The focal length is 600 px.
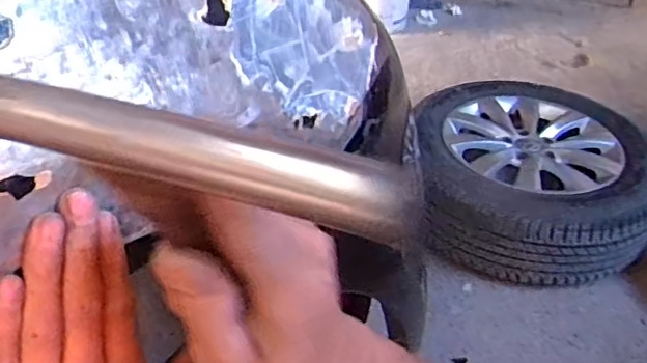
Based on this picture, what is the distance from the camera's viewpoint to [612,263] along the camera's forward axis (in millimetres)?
1339

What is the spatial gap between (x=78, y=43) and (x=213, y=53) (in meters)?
0.084

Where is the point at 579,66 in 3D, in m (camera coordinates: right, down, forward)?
(0.909, -0.408, 2.133)

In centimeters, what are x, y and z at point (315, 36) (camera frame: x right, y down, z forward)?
(-0.6, -10.5, 43.4)

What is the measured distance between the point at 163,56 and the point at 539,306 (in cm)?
122.5

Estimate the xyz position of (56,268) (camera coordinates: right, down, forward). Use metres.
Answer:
(-0.116, 0.038, 0.264)

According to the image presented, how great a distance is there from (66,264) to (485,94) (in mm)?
1545

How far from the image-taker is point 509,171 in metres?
1.425

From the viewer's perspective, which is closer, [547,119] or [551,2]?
[547,119]

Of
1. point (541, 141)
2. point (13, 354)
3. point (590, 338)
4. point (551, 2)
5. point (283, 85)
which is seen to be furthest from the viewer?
point (551, 2)

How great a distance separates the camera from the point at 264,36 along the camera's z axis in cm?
38.2

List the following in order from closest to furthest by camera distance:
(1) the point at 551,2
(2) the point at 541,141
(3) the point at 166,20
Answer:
(3) the point at 166,20
(2) the point at 541,141
(1) the point at 551,2

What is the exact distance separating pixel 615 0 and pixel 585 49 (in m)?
0.559

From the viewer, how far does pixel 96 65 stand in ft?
0.922

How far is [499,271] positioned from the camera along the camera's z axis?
1361 mm

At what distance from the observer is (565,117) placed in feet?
5.241

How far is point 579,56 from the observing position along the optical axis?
2159mm

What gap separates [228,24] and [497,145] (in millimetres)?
1269

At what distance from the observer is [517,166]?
1445 mm

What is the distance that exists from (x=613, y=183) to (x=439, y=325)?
53.5cm

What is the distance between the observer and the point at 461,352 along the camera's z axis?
124.3cm

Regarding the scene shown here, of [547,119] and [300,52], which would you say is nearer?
[300,52]

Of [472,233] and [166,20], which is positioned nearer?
[166,20]
